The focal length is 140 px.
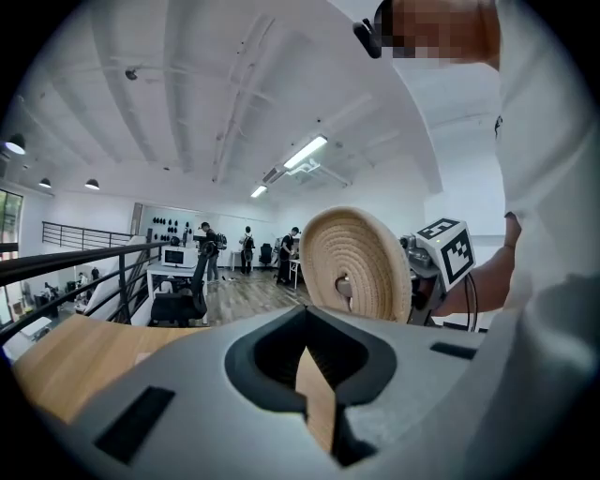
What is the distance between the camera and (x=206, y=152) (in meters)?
3.229

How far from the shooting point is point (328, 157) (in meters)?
2.868

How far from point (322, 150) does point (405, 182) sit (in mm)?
1758

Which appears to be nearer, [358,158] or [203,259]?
[203,259]

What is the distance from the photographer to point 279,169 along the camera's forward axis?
290.1 centimetres

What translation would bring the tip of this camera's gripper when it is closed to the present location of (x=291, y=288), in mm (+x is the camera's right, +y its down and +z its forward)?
(-299, 1340, 3583)

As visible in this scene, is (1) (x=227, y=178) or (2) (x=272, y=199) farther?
(2) (x=272, y=199)

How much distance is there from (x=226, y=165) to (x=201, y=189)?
1939mm

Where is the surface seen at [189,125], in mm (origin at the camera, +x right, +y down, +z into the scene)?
(-2509, -2512, 2159)

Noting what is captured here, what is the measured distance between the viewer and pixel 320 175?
298.8 centimetres

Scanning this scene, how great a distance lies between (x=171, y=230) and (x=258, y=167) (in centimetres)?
437.9

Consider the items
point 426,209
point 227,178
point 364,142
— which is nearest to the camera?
point 426,209

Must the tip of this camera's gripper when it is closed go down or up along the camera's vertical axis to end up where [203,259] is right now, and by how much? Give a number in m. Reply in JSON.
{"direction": "down", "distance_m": 0.177}

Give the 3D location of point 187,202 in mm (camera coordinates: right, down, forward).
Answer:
(-4303, -1288, 4428)

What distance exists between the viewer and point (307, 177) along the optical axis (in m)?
3.815

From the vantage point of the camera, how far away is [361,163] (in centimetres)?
284.7

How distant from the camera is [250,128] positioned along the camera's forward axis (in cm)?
238.3

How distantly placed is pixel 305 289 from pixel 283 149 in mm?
3537

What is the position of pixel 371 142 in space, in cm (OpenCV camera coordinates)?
(129.3, -176.2, 217.5)

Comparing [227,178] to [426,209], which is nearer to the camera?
[426,209]

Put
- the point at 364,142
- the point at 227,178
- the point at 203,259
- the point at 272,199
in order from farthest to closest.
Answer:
the point at 272,199 → the point at 227,178 → the point at 364,142 → the point at 203,259

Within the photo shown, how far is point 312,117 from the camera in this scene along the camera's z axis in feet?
6.669

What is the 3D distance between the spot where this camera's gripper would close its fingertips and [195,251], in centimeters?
210.3

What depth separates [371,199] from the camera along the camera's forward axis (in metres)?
2.797

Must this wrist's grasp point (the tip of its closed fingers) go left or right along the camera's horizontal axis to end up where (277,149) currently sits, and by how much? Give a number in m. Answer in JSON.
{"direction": "left", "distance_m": 0.566}

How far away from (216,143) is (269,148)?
1.295 metres

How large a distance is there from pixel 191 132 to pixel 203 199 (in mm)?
2735
